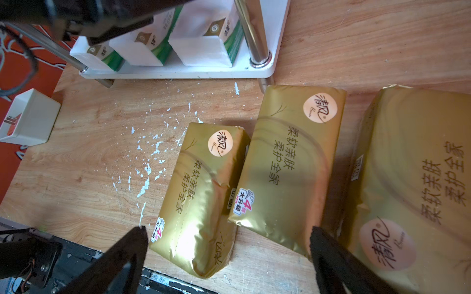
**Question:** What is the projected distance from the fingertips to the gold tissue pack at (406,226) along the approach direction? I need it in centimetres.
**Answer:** 1.9 centimetres

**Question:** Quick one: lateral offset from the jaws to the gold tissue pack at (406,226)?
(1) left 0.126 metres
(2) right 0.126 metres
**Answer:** 2

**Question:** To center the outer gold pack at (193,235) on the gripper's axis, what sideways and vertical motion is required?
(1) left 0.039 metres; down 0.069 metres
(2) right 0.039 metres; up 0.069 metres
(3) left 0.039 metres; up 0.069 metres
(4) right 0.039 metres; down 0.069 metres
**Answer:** 1

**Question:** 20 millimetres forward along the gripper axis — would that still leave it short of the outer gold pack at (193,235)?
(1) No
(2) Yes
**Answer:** 2

